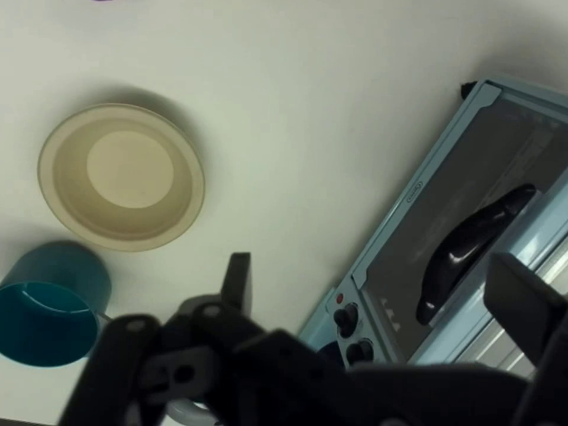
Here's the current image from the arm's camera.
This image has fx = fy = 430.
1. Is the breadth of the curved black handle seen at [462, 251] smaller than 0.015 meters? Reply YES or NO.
NO
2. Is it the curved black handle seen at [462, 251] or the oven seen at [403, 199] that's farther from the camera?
the oven
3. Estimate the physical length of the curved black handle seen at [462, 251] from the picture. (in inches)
about 4.4 inches
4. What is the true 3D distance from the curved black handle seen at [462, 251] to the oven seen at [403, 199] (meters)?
about 0.154 meters
